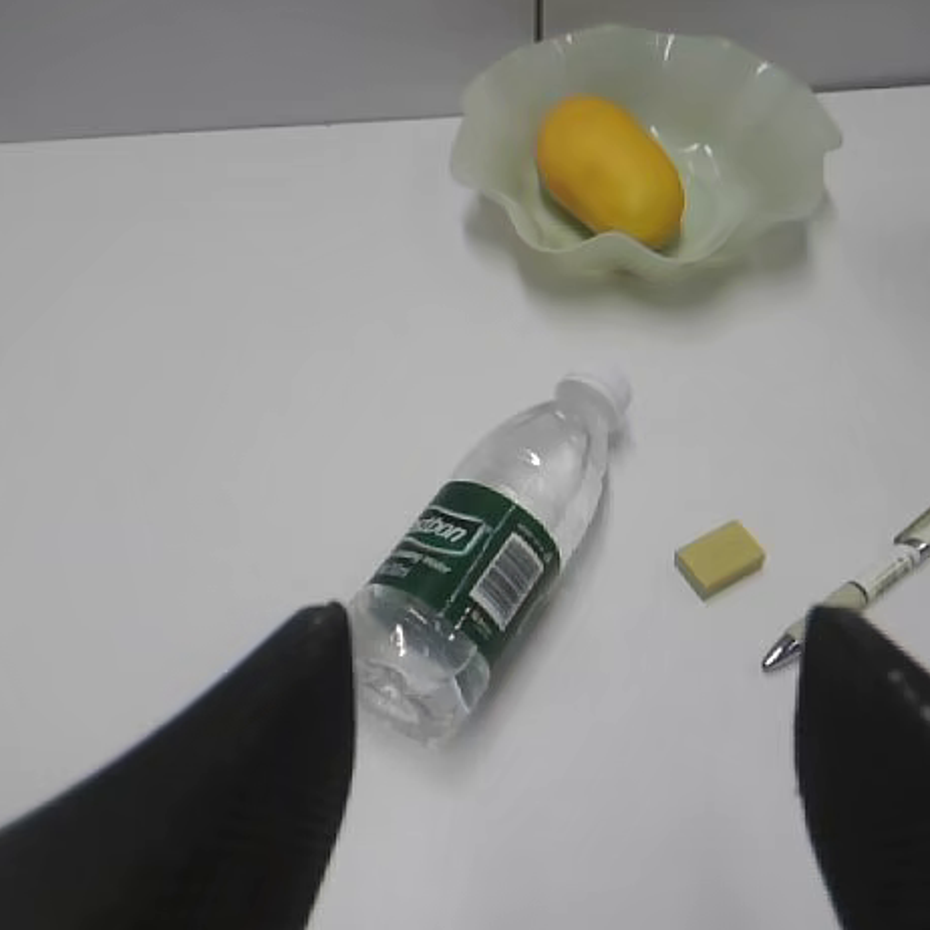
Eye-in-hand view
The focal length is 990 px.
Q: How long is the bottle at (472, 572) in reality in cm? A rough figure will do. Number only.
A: 17
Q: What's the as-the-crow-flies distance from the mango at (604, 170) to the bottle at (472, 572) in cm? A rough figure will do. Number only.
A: 26
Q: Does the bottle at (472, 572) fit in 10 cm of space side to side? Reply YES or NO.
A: YES
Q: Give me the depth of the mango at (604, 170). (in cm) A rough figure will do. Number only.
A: 53
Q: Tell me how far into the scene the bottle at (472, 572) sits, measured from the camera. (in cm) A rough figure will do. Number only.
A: 36
